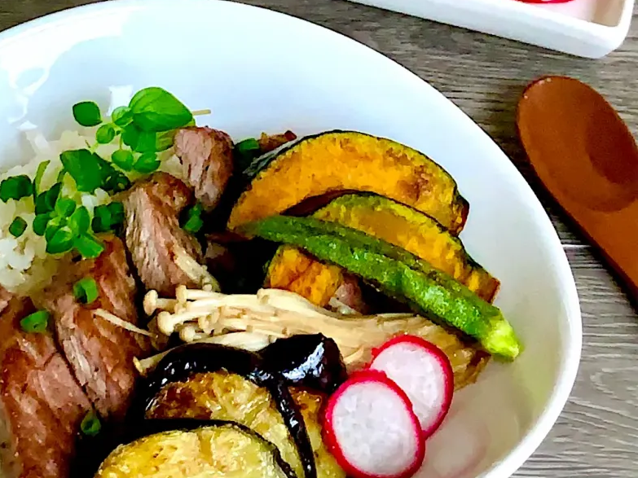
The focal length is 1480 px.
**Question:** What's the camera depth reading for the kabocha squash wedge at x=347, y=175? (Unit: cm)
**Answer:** 45.7 cm

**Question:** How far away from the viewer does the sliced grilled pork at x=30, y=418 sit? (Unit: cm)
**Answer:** 40.8 cm

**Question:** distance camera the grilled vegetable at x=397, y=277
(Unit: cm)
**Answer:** 42.3 cm

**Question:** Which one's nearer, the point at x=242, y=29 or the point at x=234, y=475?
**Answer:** The point at x=234, y=475

